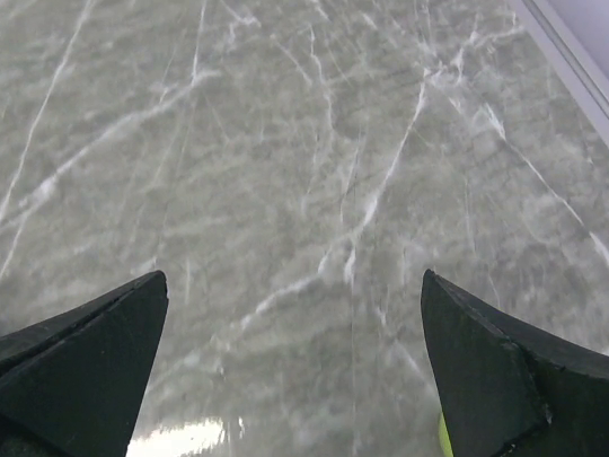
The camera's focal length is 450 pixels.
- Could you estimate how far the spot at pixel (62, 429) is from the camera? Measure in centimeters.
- Roughly 8.8 centimeters from the viewpoint.
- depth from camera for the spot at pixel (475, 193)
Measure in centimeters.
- 27.1 centimeters or so.
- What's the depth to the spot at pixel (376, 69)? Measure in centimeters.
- Roughly 32.9 centimeters.
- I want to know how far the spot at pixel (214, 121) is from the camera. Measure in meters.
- About 0.320 meters.
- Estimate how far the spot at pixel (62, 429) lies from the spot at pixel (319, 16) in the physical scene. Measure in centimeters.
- Straight line: 35.5 centimeters.
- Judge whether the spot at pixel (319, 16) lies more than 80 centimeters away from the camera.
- Nope
